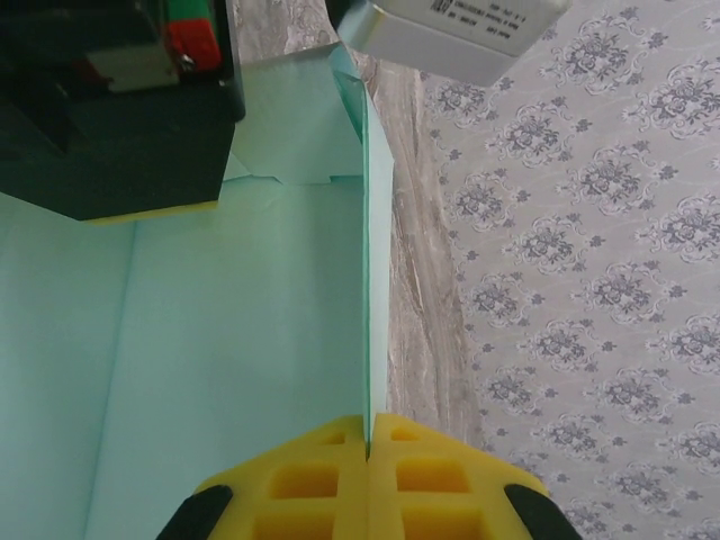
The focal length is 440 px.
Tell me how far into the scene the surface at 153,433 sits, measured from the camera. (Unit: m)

0.142 m

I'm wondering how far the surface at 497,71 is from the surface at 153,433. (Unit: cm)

14.4 cm

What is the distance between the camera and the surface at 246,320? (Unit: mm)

140 mm

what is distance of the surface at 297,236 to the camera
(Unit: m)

0.140 m

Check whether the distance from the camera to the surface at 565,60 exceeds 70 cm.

no

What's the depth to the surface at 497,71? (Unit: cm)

9.1 cm

